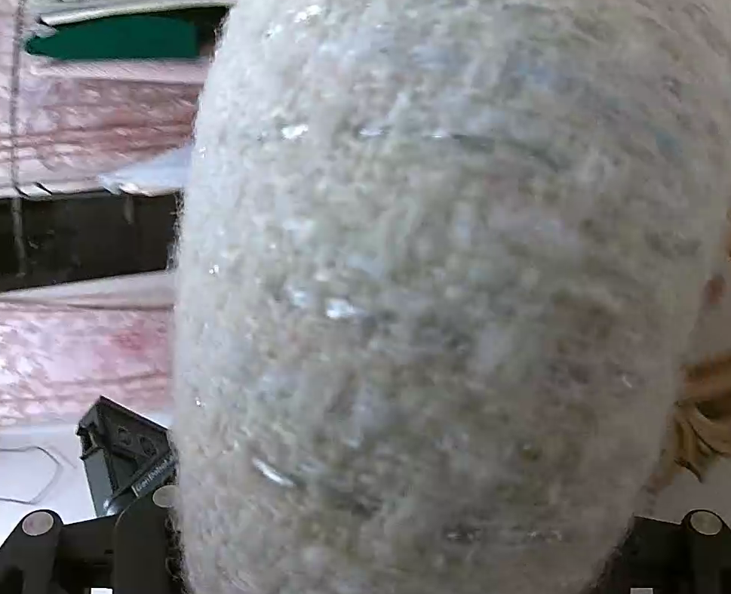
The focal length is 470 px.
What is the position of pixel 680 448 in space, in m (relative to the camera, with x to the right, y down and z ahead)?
(0.163, 0.080, 0.191)

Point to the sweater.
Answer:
(446,197)

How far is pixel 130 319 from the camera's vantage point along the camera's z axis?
2.382 metres

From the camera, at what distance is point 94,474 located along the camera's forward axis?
0.294 m

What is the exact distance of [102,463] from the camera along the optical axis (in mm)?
285

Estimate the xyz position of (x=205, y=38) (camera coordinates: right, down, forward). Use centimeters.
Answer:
(-60.0, -96.0, 146.1)

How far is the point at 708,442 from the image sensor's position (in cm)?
17.2

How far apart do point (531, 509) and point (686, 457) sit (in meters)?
0.207

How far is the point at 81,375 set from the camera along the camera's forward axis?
2.402 meters

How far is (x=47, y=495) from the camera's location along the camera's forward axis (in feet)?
6.935

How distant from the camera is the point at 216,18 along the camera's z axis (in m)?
1.439

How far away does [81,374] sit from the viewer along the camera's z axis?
2.400 metres
